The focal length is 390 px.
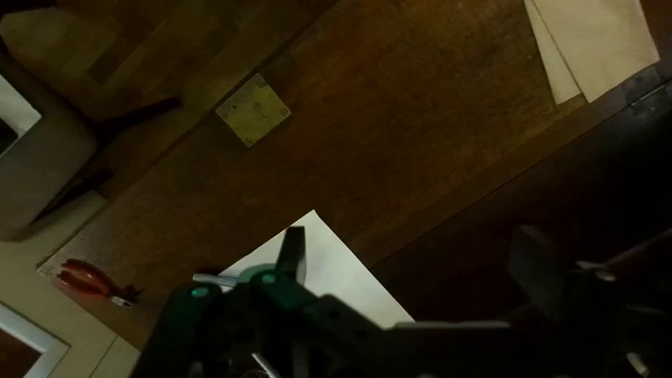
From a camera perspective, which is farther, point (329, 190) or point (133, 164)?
point (133, 164)

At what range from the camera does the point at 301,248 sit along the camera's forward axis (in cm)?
13.9

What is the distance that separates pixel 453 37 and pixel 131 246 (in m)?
0.556

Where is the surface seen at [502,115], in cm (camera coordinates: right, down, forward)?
(21.7, -10.0, 51.1)

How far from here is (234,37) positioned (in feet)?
3.912

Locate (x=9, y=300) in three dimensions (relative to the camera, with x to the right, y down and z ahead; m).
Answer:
(-0.840, 0.277, 0.983)

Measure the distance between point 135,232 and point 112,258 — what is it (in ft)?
0.219

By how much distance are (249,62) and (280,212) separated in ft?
2.663

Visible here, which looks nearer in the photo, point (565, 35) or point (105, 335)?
point (565, 35)

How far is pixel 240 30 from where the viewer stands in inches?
46.63

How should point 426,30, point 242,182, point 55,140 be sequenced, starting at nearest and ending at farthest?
1. point 426,30
2. point 242,182
3. point 55,140

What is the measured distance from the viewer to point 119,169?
1407 mm

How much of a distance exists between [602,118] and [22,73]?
107.8 cm

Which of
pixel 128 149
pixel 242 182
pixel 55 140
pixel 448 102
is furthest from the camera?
pixel 128 149

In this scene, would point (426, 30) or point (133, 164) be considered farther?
point (133, 164)

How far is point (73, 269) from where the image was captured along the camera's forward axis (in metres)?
0.619

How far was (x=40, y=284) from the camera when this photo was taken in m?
1.073

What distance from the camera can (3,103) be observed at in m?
0.814

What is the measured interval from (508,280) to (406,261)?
0.171 metres

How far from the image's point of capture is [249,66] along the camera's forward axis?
1.234 meters

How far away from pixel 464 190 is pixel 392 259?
15.4cm

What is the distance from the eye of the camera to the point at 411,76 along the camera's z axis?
0.490 m

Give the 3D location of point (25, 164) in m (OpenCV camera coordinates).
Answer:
(-0.716, -0.061, 0.882)
